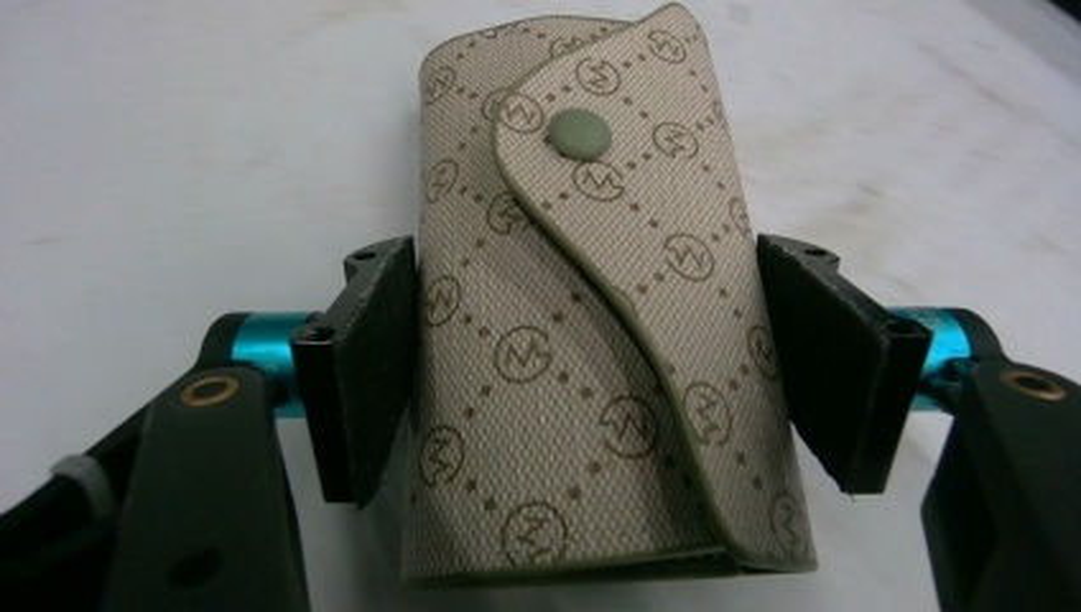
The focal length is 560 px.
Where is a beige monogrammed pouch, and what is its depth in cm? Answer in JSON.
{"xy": [605, 470], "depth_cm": 7.0}
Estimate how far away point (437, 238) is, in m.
0.088
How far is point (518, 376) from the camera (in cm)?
7.5
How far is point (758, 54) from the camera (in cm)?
15.0
